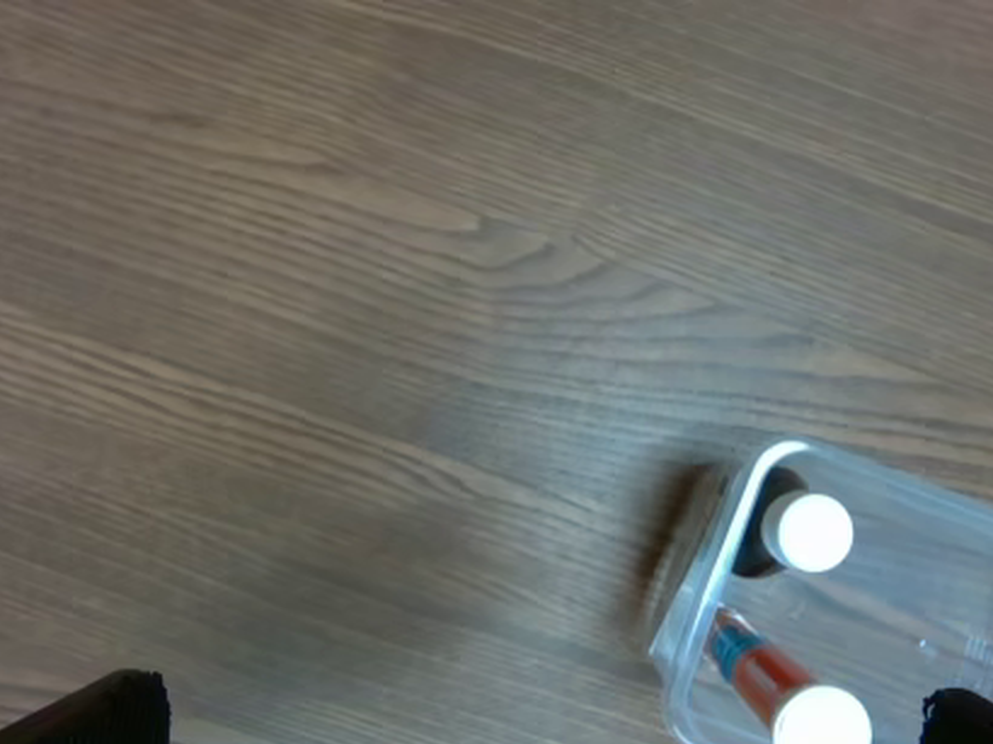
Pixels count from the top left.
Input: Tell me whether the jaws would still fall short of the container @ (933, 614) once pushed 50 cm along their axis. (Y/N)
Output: N.
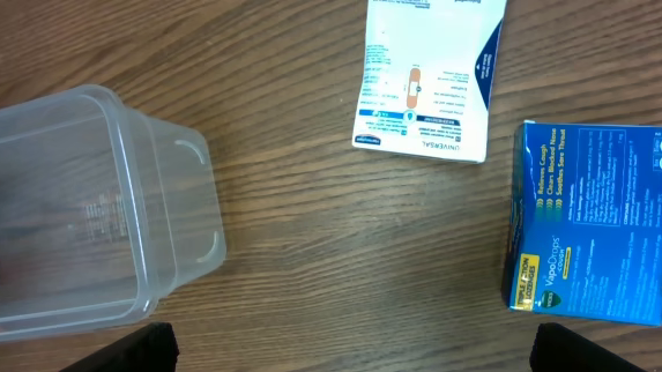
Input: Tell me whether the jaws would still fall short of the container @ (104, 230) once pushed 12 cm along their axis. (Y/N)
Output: Y.
